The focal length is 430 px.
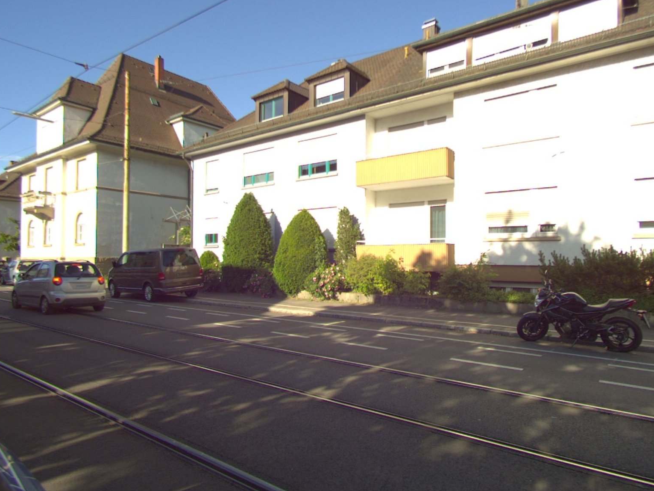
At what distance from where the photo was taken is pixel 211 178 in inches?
901

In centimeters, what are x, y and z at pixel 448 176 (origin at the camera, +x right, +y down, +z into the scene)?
(405, -222, 1401)

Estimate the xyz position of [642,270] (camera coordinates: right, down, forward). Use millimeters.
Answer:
(7324, 550, 9596)

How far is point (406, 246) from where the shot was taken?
14.5 m

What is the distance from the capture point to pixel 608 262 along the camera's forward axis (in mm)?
10114

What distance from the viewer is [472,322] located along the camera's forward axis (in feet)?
32.9

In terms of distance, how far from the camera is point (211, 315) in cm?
1175

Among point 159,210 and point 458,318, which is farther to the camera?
point 159,210

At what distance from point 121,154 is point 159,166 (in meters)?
2.62

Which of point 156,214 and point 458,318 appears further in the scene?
point 156,214

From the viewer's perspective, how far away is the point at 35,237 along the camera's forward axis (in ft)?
106

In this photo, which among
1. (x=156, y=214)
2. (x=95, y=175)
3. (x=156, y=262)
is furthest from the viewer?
(x=156, y=214)

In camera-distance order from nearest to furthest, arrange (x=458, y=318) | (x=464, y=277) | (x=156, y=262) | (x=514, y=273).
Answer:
(x=458, y=318), (x=464, y=277), (x=514, y=273), (x=156, y=262)

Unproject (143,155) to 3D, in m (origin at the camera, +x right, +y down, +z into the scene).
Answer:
(-12.18, -5.84, 28.88)

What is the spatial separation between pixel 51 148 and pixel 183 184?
30.0 feet

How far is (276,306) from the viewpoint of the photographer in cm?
1385

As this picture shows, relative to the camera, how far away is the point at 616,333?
23.2 ft

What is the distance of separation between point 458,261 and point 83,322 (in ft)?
32.9

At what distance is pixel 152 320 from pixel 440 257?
8.68 meters

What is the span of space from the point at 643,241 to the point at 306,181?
1213cm

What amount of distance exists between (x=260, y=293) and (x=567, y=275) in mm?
11078

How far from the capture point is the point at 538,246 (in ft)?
41.0

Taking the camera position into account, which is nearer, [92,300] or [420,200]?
[92,300]
